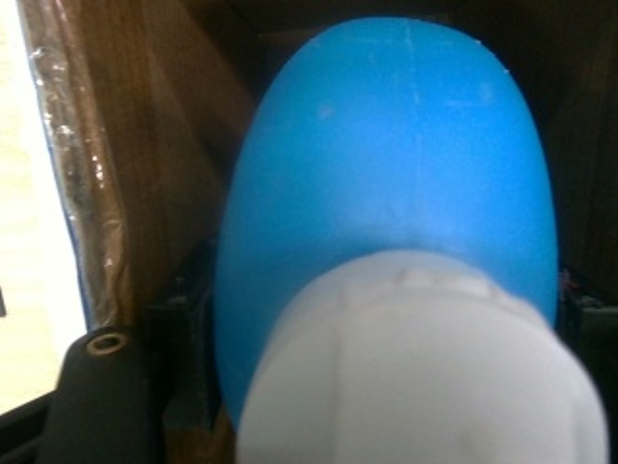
(1) Can you tell how far the blue bottle at pixel [396, 165] is from the camera?
Solution: 70 mm
(2) In this picture, how far from the camera is the spot at pixel [53, 339]?
Solution: 277 mm
(3) Is the spot at pixel [360, 242] less than 100 mm out from the lens?
Solution: yep
